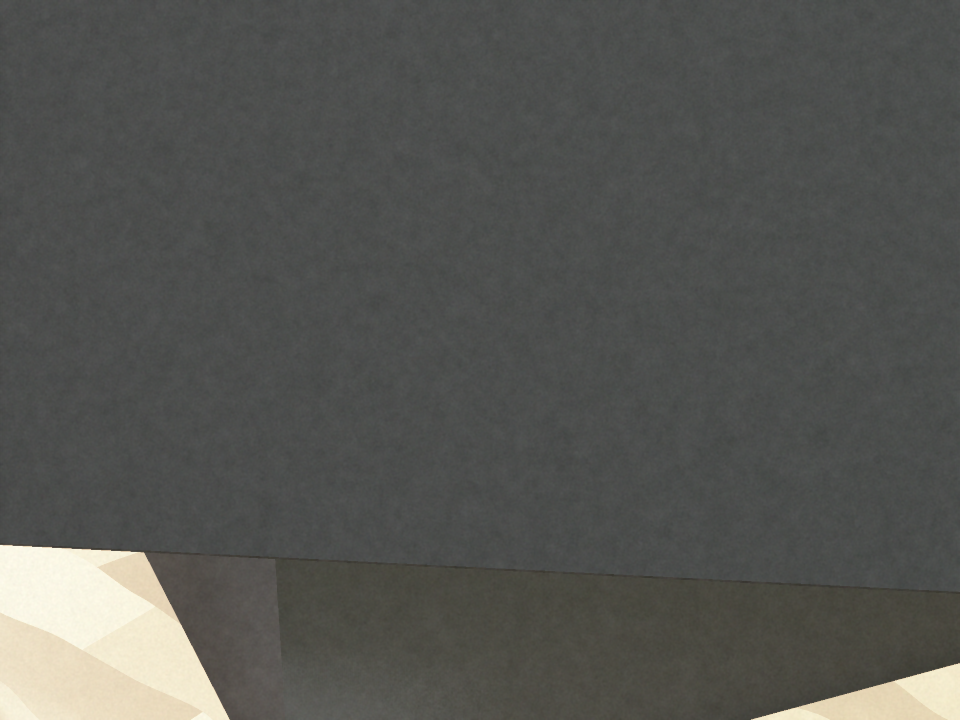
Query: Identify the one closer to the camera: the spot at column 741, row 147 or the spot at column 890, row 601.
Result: Looks like the spot at column 741, row 147.
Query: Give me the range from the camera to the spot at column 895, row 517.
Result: The depth is 28.6 centimetres.
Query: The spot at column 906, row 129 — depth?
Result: Roughly 26.2 centimetres.
